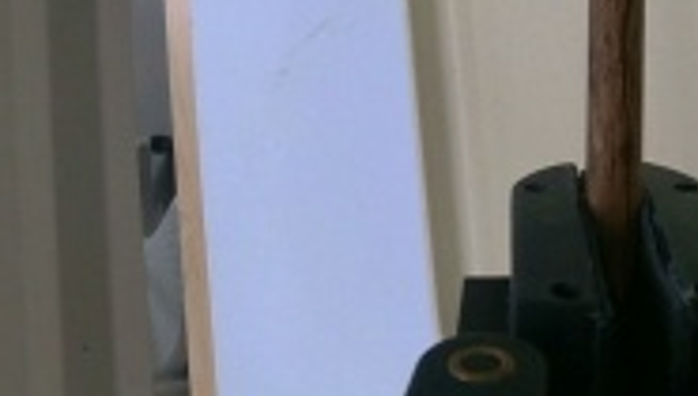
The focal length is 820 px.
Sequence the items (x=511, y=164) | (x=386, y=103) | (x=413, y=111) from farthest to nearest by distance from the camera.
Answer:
(x=386, y=103), (x=413, y=111), (x=511, y=164)

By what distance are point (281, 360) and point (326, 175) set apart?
9.0cm

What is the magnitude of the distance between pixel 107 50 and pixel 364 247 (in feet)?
4.241

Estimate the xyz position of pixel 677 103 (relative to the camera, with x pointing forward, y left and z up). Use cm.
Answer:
(18.1, -7.7, 2.2)

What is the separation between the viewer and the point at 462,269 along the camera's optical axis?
24.8cm

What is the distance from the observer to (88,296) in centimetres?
143.6

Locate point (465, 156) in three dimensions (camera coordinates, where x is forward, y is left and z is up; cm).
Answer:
(24.9, -3.6, 1.3)

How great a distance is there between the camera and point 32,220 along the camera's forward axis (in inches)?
55.43

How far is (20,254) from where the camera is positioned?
139.2cm

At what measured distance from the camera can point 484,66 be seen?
9.52 inches

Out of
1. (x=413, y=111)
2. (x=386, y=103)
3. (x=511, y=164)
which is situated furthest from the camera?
(x=386, y=103)

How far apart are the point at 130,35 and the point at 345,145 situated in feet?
4.247

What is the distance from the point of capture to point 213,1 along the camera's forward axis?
426 mm

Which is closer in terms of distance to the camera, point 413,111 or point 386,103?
point 413,111

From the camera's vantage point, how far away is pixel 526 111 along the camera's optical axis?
22.6 centimetres

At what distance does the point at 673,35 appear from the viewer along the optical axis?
0.182m

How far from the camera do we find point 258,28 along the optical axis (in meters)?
0.382

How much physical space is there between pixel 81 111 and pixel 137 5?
9.99 inches

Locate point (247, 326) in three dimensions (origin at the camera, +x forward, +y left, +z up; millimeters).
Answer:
(400, 45, -60)

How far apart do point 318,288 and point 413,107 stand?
0.358 feet

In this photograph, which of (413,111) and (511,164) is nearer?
(511,164)

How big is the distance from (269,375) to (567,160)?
0.689ft
